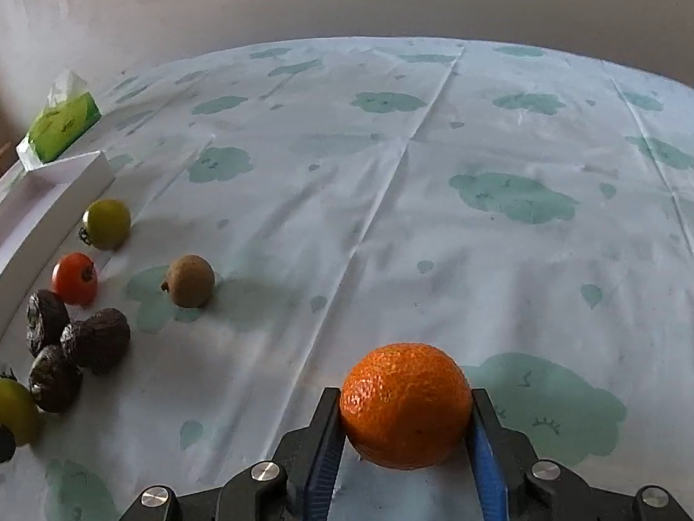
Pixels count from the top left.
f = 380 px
- greater camera distance (the green tomato located at (x=106, y=221), the orange located at (x=404, y=405)): green tomato
- distance camera to the brown kiwi located at (x=189, y=282) (centimeters): 15.0
- width across the orange located at (x=404, y=405) (centimeters): 3.6
- the brown kiwi located at (x=189, y=282)–the green tomato located at (x=106, y=221) distance (centimeters): 10.3
